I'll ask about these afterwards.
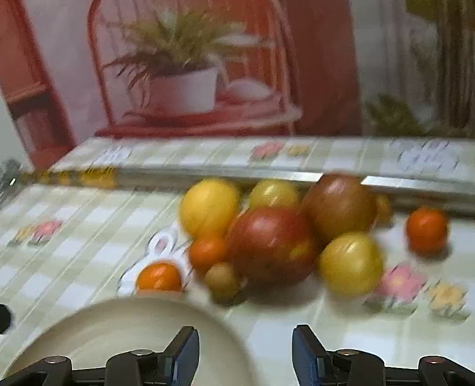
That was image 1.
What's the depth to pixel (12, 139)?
About 1264 mm from the camera.
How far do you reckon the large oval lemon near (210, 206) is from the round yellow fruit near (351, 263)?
Looks like 153 mm.
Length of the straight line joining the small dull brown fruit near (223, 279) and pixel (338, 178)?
About 131 mm, straight-line.
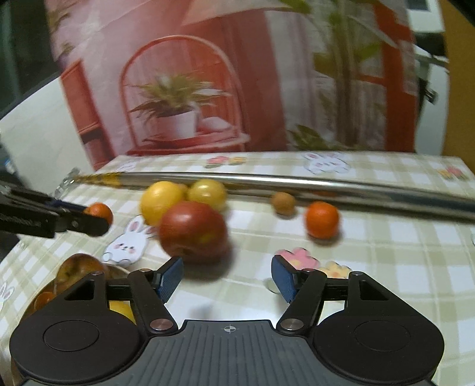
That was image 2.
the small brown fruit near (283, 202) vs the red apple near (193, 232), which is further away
The more distant is the small brown fruit.
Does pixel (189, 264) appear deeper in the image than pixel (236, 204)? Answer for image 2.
Nope
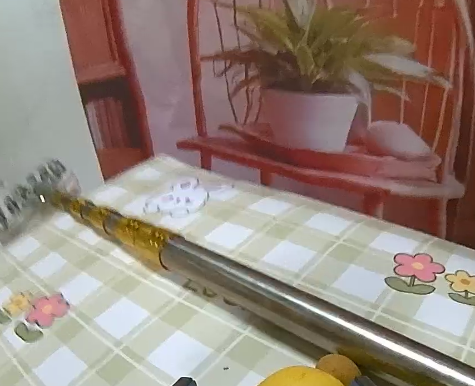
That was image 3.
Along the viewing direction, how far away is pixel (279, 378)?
Close to 185 mm.
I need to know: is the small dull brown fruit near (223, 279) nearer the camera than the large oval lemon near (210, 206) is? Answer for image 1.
Yep
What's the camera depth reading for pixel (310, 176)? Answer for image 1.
423 mm or so.
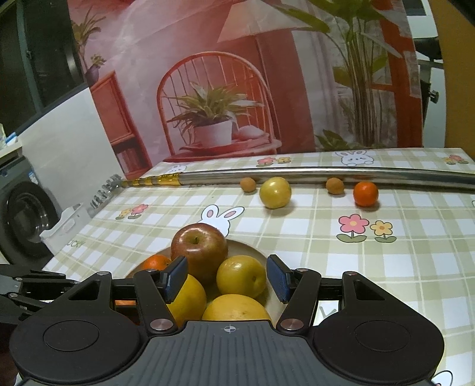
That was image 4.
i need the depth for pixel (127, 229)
I'd say 444 mm.
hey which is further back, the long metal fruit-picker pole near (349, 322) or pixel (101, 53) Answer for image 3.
Pixel (101, 53) is further away.
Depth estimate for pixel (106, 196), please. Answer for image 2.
Approximately 447 mm.
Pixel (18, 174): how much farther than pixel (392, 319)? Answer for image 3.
Around 1166 mm, I think.
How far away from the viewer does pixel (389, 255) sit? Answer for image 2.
184 mm, roughly.
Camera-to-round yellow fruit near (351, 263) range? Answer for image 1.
287 mm, roughly.
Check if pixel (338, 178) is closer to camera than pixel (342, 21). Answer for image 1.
Yep
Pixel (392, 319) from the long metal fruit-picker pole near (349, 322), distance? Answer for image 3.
It comes to 55 mm.
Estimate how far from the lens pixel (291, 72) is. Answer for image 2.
Around 511 mm.
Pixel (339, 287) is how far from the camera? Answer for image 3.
It's roughly 317 mm from the lens.
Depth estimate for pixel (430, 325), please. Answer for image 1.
Around 261 mm.
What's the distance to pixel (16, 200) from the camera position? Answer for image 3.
601 mm.
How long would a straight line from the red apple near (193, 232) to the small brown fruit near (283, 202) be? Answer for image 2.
My estimate is 121 mm.
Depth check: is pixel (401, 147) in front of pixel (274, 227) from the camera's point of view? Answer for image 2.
Nope
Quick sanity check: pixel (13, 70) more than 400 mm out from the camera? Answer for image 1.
Yep
